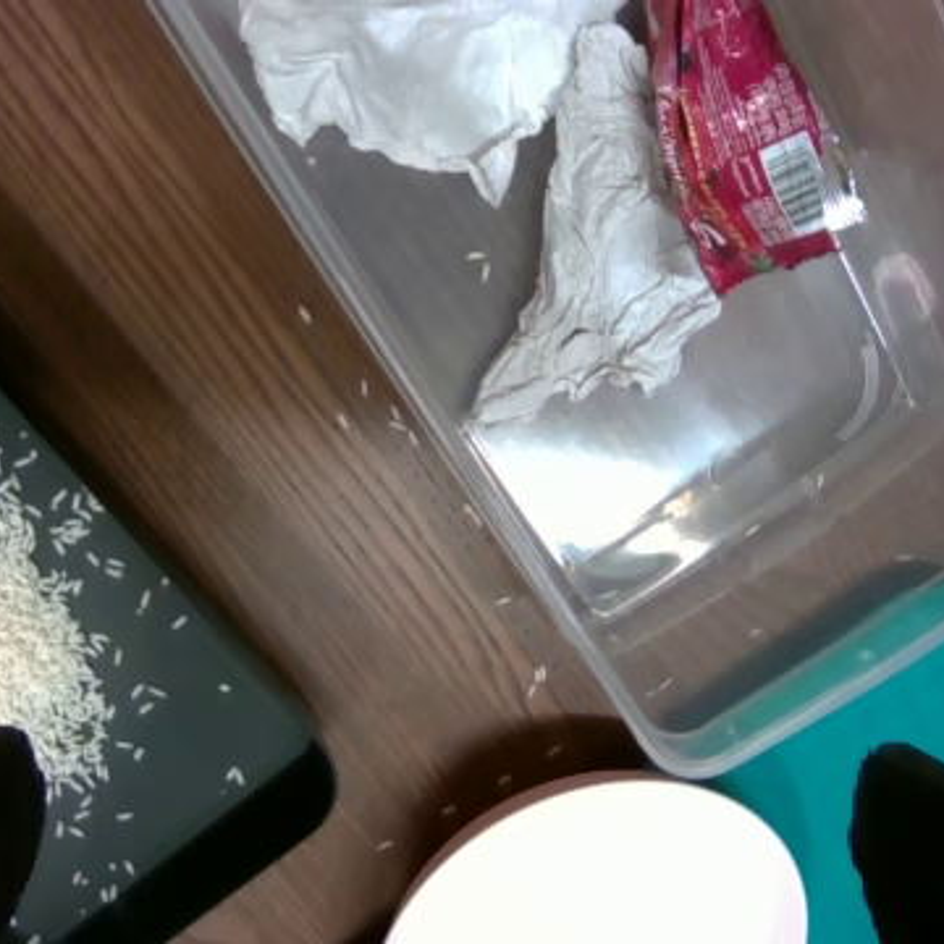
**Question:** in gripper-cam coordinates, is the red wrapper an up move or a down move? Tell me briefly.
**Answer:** Up, in its own frame.

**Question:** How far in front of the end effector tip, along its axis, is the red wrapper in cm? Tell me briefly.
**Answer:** I'd say 23.4 centimeters.

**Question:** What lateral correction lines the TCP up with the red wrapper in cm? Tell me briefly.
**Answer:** 9.8 centimeters to the right or so.

